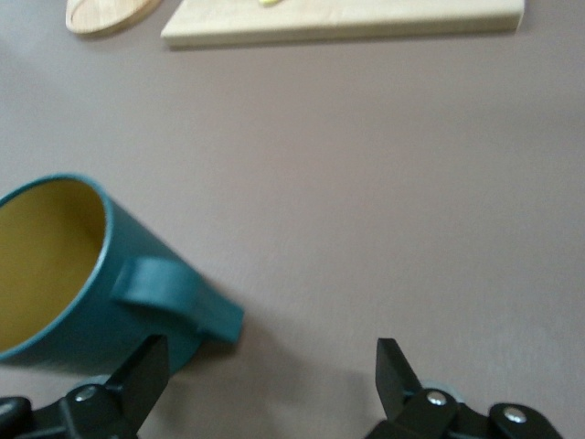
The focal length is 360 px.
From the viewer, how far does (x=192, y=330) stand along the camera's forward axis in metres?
0.182

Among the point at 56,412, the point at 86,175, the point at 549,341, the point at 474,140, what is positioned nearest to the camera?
the point at 56,412

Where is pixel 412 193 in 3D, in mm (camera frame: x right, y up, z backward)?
(73, 19, -219)

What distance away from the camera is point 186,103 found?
12.60 inches

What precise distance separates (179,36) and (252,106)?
0.454ft

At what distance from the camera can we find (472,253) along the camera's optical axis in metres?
0.192

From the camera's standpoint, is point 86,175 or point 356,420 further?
point 86,175

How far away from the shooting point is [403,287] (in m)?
0.192

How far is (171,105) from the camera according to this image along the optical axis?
0.324 m

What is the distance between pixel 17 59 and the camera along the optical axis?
0.452 meters

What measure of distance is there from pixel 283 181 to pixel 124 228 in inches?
4.93

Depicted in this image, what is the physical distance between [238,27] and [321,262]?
252 millimetres

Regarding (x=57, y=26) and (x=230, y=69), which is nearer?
(x=230, y=69)

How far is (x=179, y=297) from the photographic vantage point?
0.133m

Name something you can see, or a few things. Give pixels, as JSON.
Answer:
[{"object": "cup", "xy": [88, 274]}]

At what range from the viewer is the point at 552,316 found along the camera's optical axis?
0.552 feet

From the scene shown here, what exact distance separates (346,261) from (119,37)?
15.88 inches

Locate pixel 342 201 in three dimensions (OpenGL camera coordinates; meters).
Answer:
(0.030, 0.014, -0.228)
